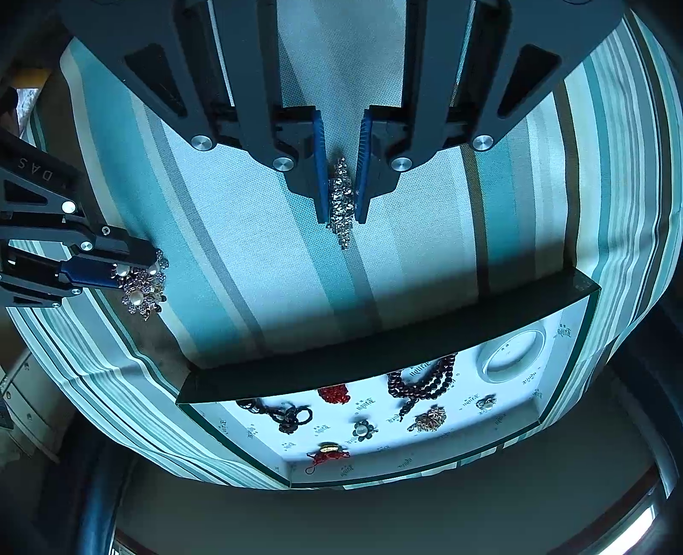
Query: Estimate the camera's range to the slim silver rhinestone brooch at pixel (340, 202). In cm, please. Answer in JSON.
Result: {"answer_cm": 12.0}
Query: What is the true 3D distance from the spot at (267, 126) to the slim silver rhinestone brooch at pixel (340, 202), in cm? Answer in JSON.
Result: {"answer_cm": 6.3}
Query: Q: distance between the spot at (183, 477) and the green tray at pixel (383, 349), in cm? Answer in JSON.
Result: {"answer_cm": 72.3}
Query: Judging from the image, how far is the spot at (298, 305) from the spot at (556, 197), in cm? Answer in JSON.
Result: {"answer_cm": 18.5}
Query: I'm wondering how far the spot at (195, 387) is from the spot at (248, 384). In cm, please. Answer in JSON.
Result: {"answer_cm": 5.4}
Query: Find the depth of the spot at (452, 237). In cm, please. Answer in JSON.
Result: {"answer_cm": 13.8}
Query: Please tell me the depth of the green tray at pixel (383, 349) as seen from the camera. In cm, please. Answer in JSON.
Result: {"answer_cm": 15.2}
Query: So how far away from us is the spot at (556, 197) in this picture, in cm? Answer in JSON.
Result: {"answer_cm": 12.4}
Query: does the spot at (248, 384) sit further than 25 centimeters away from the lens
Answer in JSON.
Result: {"answer": false}
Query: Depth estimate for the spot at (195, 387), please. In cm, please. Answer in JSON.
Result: {"answer_cm": 16.7}
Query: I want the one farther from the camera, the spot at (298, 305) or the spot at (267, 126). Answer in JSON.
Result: {"answer": "spot at (298, 305)"}
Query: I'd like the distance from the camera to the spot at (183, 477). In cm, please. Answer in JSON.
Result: {"answer_cm": 44.8}
